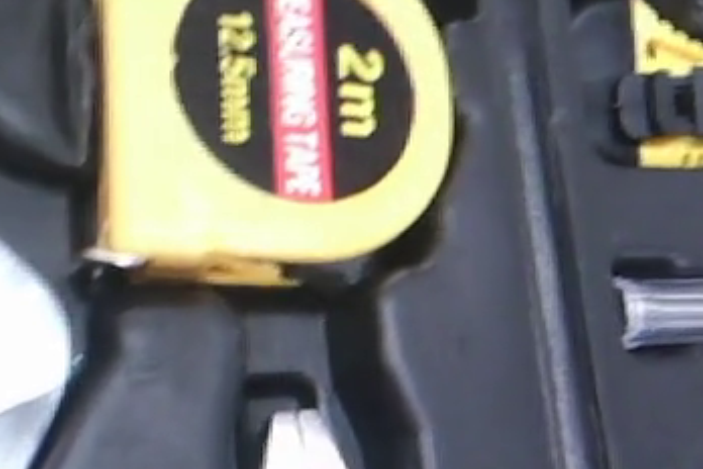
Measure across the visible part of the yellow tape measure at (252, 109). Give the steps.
Real span ≈ 5.7 cm
Opposite edges: (104, 109), (451, 109)
Apparent span = 451 - 104 = 347 px
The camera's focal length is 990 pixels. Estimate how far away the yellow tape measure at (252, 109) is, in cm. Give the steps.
Distance = focal length · real span / apparent span = 990 · 5.7 / 347 = 16.3 cm
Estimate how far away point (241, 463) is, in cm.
16.7
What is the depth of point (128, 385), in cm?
14.4
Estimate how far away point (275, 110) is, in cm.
15.7
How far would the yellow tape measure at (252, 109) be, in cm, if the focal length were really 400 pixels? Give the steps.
Distance = focal length · real span / apparent span = 400 · 5.7 / 347 = 6.6 cm
